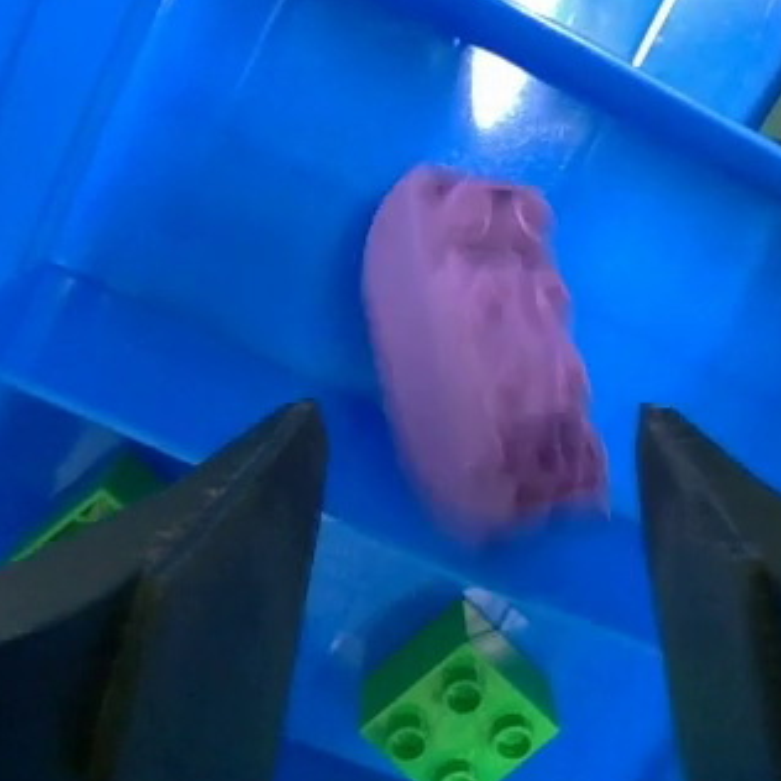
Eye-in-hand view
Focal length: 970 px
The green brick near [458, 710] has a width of 3.5 cm.
